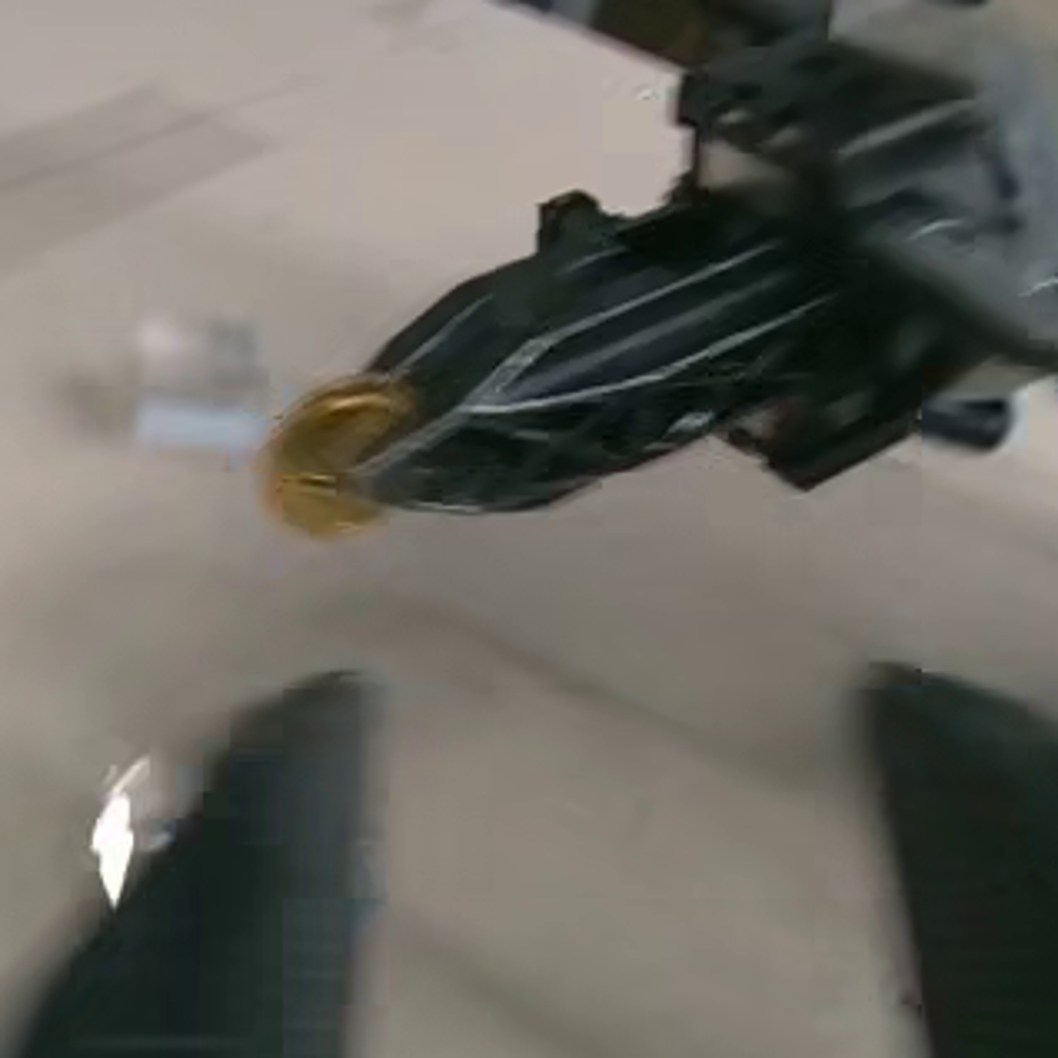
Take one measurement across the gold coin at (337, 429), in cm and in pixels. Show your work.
True size: about 2.2 cm
Opposite edges: (308, 532), (354, 373)
Size in pixels = sqrt((354 - 308)^2 + (532 - 373)^2) = 166 px
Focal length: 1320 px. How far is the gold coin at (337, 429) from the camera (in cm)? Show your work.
Depth = focal length * true size / size in pixels = 1320 * 2.2 / 166 = 17.5 cm
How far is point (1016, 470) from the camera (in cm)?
41.4
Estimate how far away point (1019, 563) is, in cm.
37.4
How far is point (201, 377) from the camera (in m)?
0.316
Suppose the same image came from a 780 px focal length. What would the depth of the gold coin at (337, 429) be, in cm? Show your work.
Depth = focal length * true size / size in pixels = 780 * 2.2 / 166 = 10.3 cm
